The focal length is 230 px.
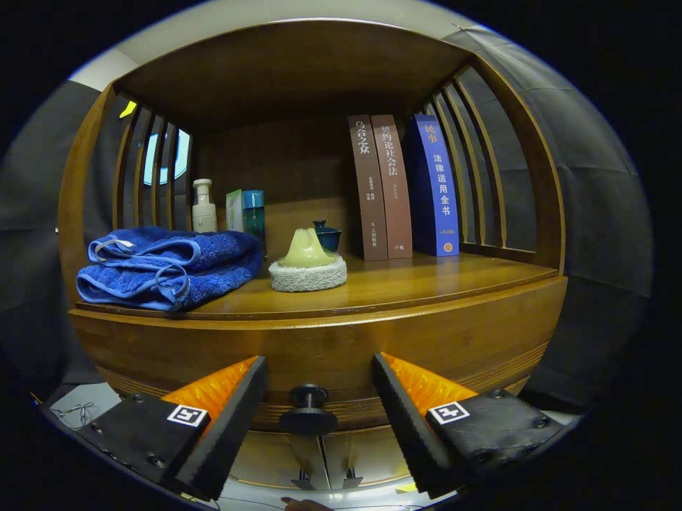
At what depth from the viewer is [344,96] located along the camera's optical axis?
1.209ft

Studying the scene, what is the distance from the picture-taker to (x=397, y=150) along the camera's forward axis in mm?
317

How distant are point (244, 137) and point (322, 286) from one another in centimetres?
48.0

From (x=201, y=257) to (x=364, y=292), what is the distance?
135 mm

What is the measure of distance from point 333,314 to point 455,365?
9.8 centimetres

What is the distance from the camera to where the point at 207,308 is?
0.481ft

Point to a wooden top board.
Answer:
[286, 67]

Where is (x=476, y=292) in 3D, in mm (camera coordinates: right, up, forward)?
(103, -30, 153)

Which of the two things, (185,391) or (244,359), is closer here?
(185,391)

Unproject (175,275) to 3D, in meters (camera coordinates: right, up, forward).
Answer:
(-0.122, -0.016, 0.140)

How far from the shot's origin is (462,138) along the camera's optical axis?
0.30 meters

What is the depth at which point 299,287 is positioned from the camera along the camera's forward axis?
18.8 centimetres

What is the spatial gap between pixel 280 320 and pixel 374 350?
0.06 meters

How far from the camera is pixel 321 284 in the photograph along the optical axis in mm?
191

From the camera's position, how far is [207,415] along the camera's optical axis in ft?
0.18

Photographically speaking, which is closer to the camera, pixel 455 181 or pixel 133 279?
pixel 133 279

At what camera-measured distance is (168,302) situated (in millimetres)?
135

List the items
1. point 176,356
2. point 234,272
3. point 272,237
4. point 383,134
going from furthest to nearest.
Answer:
point 272,237 > point 383,134 > point 234,272 > point 176,356
